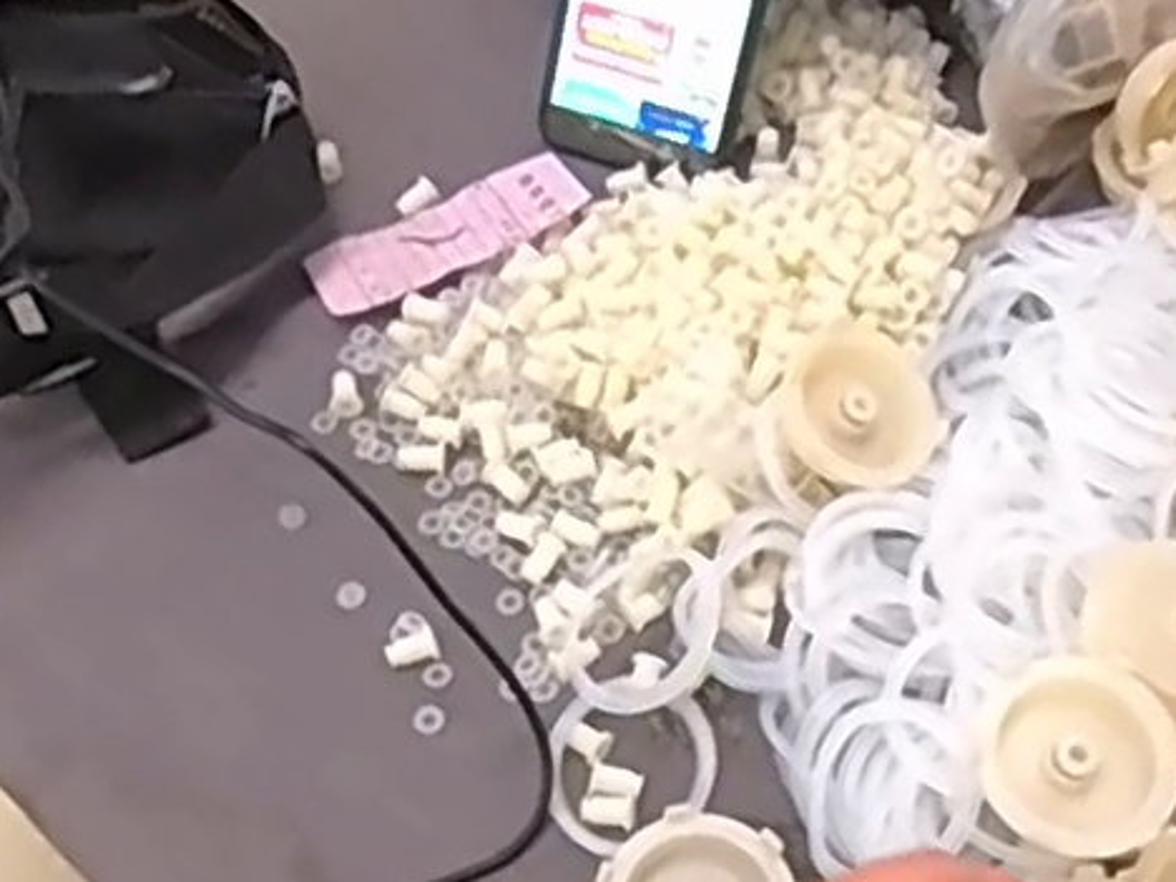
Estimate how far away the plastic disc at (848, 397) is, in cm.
46.4
